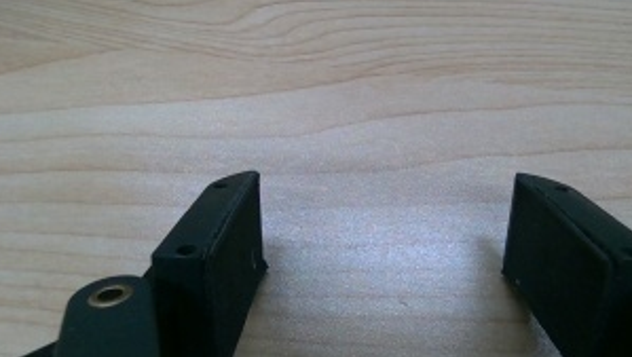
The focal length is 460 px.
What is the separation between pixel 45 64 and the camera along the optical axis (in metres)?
0.145

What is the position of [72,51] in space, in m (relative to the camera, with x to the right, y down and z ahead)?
(-0.075, -0.040, 0.147)

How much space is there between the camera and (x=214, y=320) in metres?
0.068

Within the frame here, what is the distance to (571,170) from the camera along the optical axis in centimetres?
11.6

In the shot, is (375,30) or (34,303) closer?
(34,303)

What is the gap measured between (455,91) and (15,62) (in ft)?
0.438

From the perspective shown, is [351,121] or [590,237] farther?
[351,121]

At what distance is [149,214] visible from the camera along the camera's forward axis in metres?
0.116

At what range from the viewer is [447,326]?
0.098 metres

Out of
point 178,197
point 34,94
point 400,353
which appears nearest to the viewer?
point 400,353

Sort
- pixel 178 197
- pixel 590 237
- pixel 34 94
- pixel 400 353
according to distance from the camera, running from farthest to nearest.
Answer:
pixel 34 94
pixel 178 197
pixel 400 353
pixel 590 237

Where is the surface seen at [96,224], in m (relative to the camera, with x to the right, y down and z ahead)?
(-0.053, 0.011, 0.116)

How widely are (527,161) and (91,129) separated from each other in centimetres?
11.9

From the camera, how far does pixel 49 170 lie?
0.409 feet

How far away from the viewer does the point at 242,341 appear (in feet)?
0.328

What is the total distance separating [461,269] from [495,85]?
0.059 meters

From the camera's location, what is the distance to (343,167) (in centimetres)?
12.0

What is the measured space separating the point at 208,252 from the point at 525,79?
11.0cm

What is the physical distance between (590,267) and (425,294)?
4.4cm

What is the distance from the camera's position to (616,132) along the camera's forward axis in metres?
0.121

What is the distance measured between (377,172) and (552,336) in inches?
2.30

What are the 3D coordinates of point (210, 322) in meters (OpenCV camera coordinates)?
(-0.015, 0.021, 0.068)
